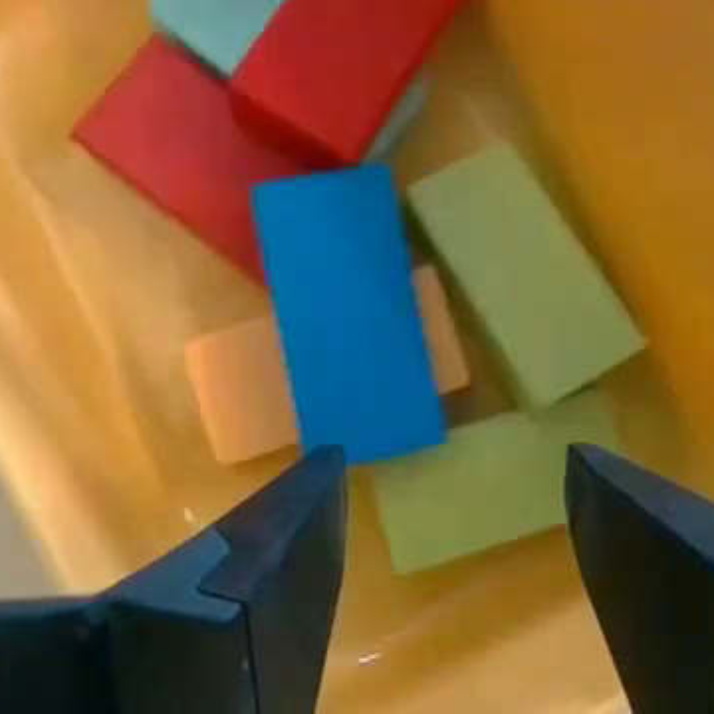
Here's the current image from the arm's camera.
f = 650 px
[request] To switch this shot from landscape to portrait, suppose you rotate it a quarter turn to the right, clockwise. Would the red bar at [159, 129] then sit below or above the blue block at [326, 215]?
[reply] above
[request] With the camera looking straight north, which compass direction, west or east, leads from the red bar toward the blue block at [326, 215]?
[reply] east
